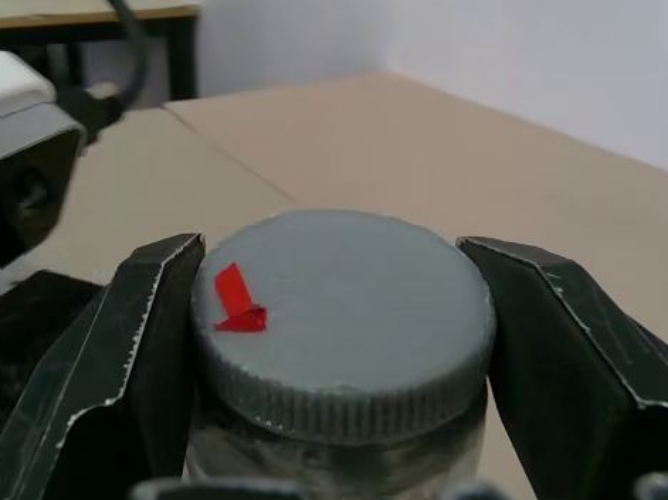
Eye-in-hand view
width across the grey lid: 42 mm
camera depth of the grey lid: 73 mm
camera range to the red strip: 79 mm
